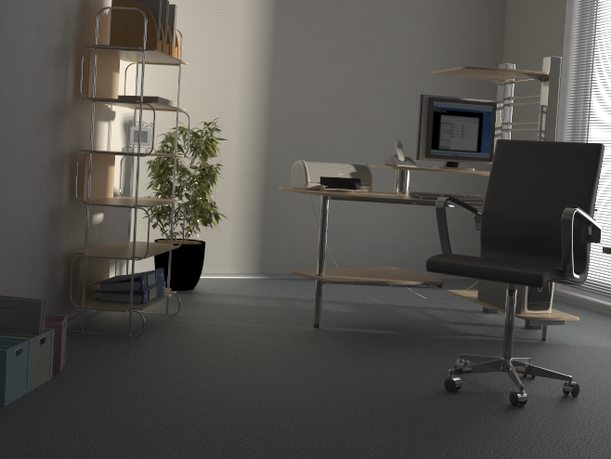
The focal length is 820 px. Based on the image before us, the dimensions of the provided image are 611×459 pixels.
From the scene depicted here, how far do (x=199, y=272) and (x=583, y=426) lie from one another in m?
2.98

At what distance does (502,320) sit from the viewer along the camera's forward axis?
497 cm

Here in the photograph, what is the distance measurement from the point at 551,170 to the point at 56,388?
2.21m

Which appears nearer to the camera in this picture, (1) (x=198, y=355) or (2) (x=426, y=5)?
(1) (x=198, y=355)

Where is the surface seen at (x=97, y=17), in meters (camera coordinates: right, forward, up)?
(-0.99, 3.92, 1.01)

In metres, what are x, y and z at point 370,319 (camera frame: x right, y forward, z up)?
(0.38, 4.77, -0.52)

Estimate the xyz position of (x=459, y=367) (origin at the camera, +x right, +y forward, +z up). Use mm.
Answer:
(680, 3650, -608)

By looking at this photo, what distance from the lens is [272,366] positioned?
11.8ft

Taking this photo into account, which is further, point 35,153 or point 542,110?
point 542,110

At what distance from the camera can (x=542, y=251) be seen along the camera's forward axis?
3.53 m

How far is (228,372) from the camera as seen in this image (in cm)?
347

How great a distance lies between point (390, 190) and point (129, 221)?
97.0 inches

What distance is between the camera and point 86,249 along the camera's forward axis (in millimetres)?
4031

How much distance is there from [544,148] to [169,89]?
9.93 ft

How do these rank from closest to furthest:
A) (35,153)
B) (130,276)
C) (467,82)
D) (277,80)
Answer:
(35,153), (130,276), (277,80), (467,82)

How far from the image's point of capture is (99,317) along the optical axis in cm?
442

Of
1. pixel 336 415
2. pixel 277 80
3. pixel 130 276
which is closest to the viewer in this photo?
pixel 336 415

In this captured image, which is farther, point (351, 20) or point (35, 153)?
point (351, 20)

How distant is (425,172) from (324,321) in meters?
2.26

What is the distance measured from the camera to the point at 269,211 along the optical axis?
6098mm

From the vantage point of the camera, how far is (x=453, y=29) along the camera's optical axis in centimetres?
643

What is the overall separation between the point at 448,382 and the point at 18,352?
1.65m

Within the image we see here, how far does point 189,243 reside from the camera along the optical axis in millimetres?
5366
